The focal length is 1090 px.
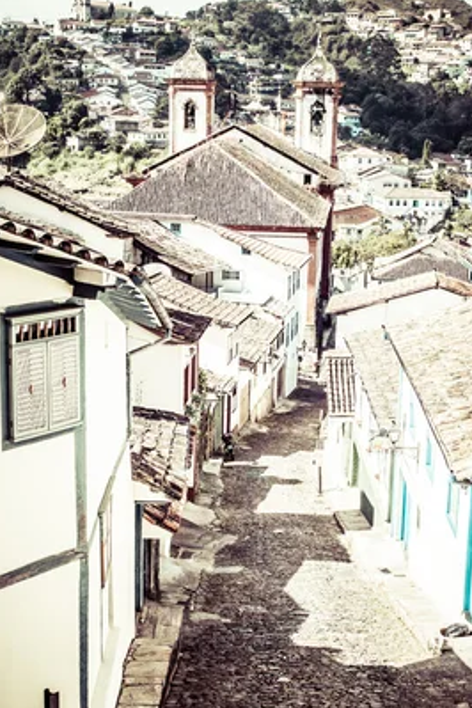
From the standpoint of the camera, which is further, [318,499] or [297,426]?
[297,426]

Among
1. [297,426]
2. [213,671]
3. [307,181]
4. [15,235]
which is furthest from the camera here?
[307,181]

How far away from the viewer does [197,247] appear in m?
40.8

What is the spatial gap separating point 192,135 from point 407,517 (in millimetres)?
42569

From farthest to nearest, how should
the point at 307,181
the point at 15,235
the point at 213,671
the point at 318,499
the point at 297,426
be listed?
the point at 307,181
the point at 297,426
the point at 318,499
the point at 213,671
the point at 15,235

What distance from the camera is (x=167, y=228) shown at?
134ft

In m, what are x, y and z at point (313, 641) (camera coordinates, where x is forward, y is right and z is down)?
(15.84, 1.13, 4.20)

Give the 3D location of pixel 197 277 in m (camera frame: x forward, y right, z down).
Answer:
(34.66, -1.21, -2.42)

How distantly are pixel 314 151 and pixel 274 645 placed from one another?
184ft

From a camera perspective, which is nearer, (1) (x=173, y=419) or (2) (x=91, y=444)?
(2) (x=91, y=444)

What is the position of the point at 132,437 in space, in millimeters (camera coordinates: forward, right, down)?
(15379, -1464, 1177)

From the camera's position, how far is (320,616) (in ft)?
57.3

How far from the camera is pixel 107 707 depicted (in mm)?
11469

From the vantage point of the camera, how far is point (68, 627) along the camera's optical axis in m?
10.8

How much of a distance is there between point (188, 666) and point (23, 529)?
210 inches

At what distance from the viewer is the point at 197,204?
5100 centimetres

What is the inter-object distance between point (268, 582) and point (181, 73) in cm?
4480

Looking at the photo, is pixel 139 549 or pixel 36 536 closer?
pixel 36 536

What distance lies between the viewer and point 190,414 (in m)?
23.6

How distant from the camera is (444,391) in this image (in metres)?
17.4

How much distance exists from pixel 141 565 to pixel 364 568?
699 cm

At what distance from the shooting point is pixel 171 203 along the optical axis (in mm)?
51267

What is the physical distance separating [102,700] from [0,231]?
5298 mm
